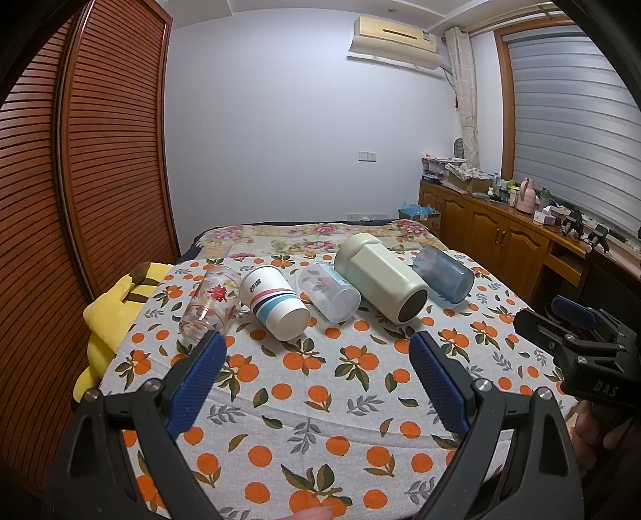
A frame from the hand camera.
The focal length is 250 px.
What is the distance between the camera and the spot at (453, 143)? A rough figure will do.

208 cm

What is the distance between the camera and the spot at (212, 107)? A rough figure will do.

167 cm

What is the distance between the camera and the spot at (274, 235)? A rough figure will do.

134 cm

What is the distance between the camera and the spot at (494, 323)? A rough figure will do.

31 cm

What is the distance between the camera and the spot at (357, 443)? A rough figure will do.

17 cm

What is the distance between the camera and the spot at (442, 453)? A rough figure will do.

15 cm

